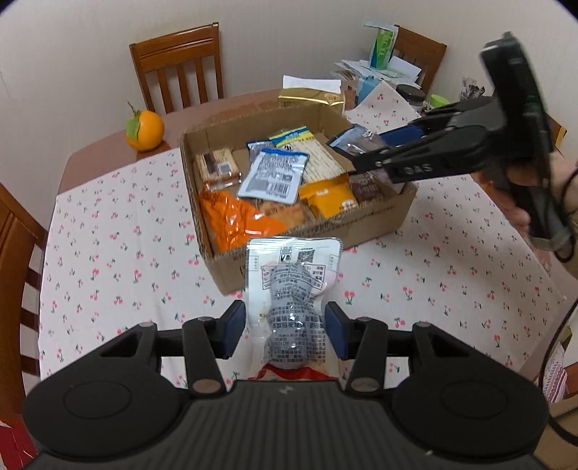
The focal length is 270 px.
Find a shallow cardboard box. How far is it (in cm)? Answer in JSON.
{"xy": [374, 219], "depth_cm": 29.4}
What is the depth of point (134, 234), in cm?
33.8
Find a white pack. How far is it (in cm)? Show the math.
Location: (274, 178)
Opposite edges: (249, 171), (301, 179)
Span in the image = sqrt((301 - 249)^2 + (179 - 171)^2) = 53 px
Real span: about 7.3 cm
Distance from the camera = focal length * real span / span in the image = 270 * 7.3 / 53 = 37.2 cm
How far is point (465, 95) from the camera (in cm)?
43.6
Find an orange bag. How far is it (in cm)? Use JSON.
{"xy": [235, 221], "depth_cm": 29.6}
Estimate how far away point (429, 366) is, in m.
0.064
